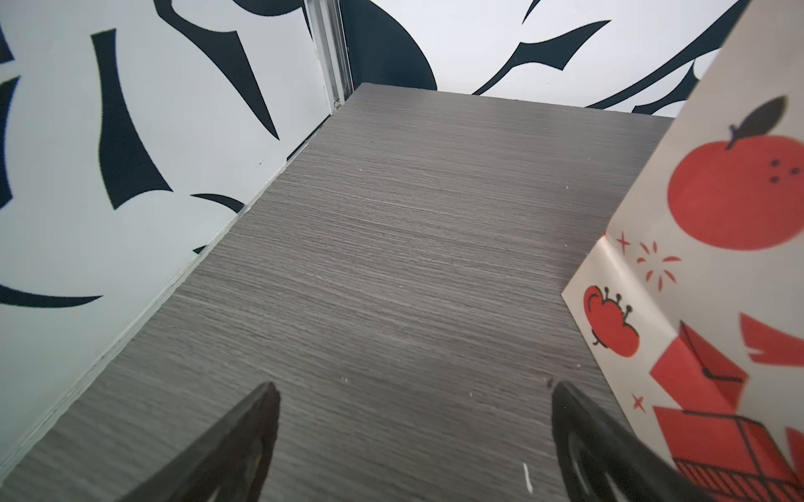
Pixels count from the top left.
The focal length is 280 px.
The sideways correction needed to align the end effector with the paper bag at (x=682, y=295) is 10.8 centimetres right.
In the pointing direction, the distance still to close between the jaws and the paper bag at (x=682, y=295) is 2.7 centimetres.
